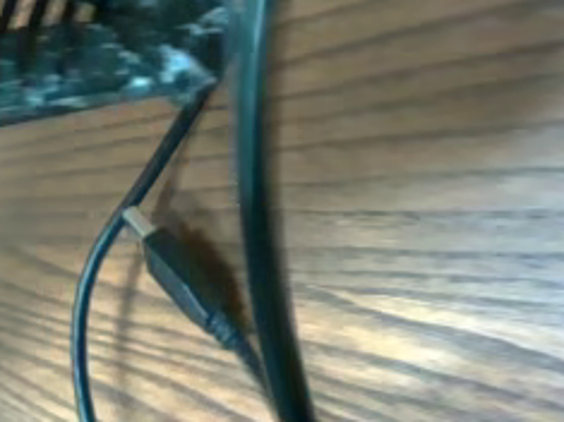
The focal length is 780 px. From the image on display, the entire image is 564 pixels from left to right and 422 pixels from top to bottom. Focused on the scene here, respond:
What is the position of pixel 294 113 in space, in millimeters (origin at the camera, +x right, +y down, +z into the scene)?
(2, -25, 205)

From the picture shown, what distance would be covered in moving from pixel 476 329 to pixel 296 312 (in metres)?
0.044

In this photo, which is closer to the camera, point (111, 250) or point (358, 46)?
point (358, 46)

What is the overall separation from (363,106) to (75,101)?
9.7cm

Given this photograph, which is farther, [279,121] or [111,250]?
[111,250]

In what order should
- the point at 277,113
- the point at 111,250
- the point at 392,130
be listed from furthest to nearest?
the point at 111,250, the point at 277,113, the point at 392,130

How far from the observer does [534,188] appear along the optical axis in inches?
6.60

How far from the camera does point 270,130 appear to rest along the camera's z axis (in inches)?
8.24

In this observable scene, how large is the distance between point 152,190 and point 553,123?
11.3cm

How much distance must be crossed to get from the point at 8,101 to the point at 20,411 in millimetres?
181

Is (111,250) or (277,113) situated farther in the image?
(111,250)

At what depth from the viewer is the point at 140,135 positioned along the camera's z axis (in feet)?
0.785

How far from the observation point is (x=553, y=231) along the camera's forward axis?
16.5 cm

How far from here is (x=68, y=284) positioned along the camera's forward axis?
9.91 inches

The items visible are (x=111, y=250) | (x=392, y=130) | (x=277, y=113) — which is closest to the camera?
(x=392, y=130)

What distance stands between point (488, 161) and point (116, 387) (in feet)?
0.411

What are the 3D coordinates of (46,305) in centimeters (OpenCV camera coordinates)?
(-8.0, 3.3, 25.8)

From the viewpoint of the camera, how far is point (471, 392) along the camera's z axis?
0.558ft

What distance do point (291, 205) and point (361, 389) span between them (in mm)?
47

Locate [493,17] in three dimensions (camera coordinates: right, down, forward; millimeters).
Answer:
(43, -41, 177)

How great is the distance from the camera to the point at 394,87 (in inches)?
7.44

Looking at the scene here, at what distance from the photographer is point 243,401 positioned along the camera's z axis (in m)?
0.203

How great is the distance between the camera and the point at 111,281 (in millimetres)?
240
